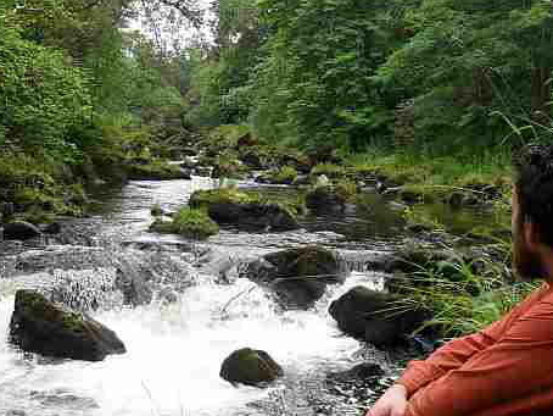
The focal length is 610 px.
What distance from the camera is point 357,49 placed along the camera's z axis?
2612 centimetres

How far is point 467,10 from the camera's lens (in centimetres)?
1924

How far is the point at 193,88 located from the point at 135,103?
3337 cm

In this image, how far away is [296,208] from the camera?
15.6m

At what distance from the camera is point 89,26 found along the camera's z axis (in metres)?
17.5

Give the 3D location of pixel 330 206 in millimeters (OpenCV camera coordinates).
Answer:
(1422, -34, 16082)

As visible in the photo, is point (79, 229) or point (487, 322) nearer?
point (487, 322)

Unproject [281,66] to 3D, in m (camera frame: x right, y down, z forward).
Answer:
(0.26, -6.73, 28.97)

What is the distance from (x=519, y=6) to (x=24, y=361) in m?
16.4

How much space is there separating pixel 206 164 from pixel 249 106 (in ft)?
38.1

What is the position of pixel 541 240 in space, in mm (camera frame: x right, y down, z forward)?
(887, 110, 2072)

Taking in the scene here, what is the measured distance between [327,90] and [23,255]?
63.2 ft

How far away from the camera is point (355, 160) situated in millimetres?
25927

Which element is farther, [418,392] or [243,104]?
[243,104]

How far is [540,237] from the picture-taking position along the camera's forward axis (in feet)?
6.78

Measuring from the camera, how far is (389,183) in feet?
69.2

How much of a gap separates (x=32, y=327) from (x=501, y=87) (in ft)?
54.1

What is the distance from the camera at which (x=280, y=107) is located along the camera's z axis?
1155 inches

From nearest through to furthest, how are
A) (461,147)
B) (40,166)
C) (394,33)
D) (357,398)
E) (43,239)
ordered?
(357,398) → (43,239) → (40,166) → (461,147) → (394,33)

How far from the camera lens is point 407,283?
322 inches

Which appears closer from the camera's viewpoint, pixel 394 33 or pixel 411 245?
pixel 411 245

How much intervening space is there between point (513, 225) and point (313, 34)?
83.5ft

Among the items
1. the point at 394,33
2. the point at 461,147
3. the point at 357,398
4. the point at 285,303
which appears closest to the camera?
the point at 357,398
